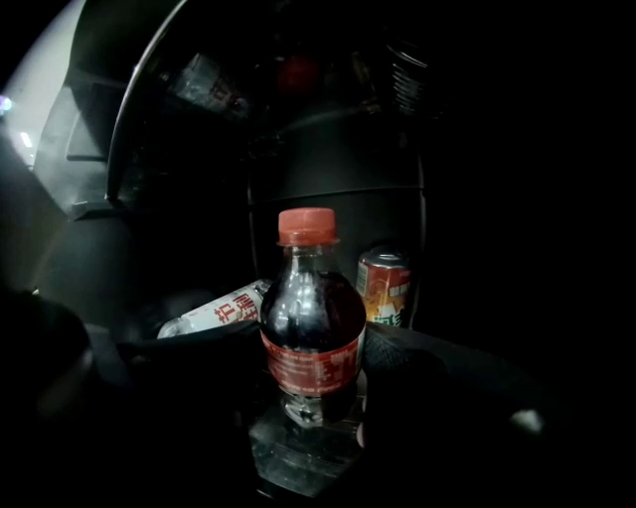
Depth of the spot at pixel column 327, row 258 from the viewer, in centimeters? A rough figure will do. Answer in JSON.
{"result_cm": 7}
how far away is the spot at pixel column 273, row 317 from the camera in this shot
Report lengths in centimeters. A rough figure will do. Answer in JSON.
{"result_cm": 7}
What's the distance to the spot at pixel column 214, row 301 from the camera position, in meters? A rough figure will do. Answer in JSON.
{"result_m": 0.17}
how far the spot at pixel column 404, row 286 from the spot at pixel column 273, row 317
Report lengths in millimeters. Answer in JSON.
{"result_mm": 147}
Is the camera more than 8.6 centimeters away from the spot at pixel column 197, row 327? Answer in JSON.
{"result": true}
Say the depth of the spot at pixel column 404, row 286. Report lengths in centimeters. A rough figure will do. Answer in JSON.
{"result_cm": 15}
